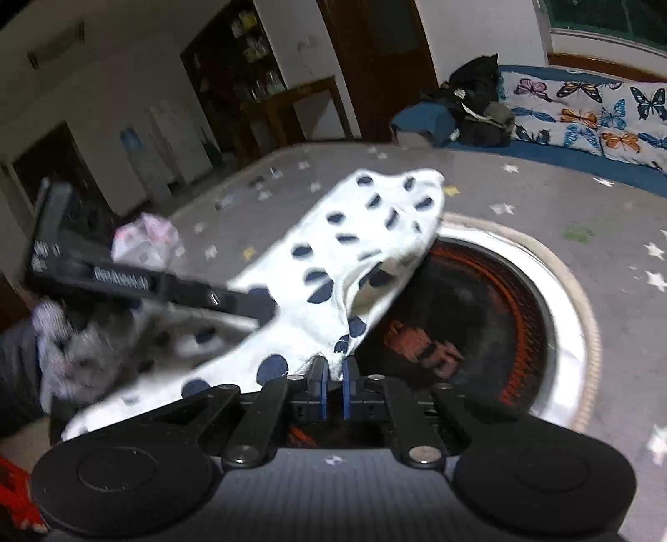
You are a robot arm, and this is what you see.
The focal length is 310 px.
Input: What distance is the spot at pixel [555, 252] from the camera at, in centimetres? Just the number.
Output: 21.4
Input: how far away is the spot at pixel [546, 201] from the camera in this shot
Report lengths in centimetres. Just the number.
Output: 26.7
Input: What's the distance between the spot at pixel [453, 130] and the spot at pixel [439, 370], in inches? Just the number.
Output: 57.9
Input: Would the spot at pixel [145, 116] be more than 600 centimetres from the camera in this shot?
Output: No.
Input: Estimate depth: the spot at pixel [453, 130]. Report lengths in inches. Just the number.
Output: 50.2
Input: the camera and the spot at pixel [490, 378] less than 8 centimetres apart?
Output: No.
